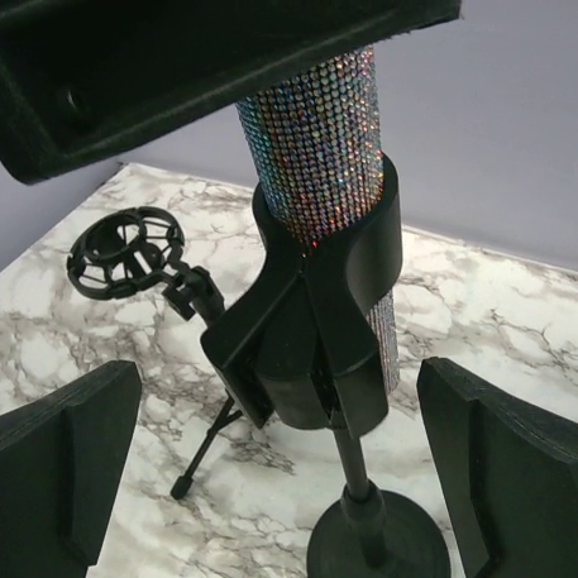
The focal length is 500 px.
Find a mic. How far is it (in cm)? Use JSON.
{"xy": [310, 127], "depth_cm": 13.3}
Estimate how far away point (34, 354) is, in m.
0.599
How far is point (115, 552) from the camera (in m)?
0.428
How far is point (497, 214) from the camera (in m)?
0.546
